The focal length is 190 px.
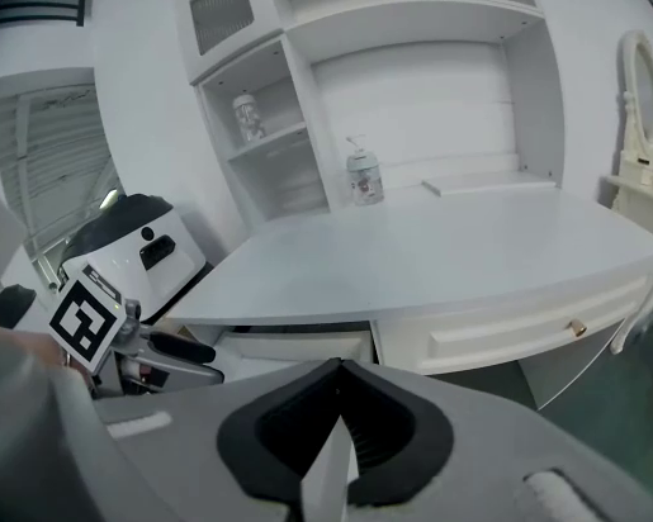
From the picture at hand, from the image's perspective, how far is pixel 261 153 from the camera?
616 millimetres

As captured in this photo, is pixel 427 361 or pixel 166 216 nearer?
pixel 427 361

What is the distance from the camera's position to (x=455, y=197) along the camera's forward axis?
40.8cm

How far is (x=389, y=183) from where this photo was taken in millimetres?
630

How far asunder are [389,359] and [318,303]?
0.412ft

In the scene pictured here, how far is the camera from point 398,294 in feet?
0.640

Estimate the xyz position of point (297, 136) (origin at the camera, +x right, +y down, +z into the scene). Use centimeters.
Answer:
(-8.8, -36.1, 50.1)

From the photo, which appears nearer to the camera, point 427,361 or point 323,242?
point 427,361

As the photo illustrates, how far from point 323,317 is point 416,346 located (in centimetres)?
12.3

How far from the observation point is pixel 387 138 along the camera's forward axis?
0.567 meters

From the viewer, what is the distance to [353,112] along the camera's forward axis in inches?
21.48

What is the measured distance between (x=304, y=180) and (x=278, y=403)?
2.407 ft

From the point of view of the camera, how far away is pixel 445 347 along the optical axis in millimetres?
203

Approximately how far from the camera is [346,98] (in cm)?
52.5

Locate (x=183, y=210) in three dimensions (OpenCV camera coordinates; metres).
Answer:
(-0.770, -0.271, 0.892)

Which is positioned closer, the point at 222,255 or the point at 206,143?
the point at 206,143

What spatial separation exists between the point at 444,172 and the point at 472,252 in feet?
1.664

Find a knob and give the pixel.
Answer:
(577, 324)
